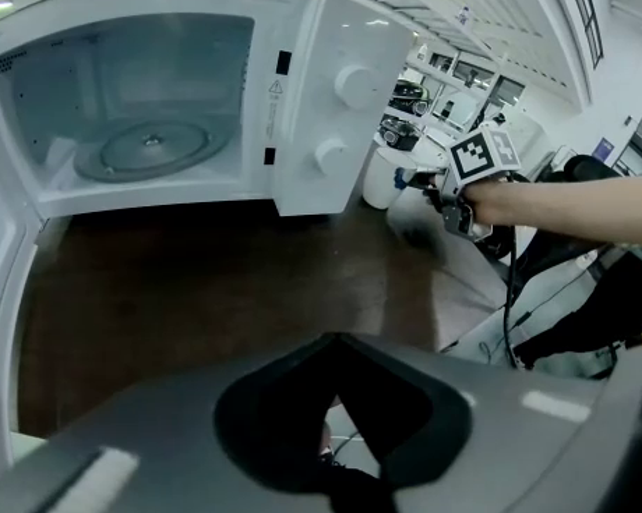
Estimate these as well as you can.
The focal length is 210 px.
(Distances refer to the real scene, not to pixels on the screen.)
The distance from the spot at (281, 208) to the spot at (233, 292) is 4.4 inches.
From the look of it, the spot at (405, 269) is 10.8 inches from the camera.
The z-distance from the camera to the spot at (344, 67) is 5.4 inches.
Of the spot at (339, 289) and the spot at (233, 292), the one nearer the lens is the spot at (233, 292).
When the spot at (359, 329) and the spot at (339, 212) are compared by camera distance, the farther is the spot at (339, 212).
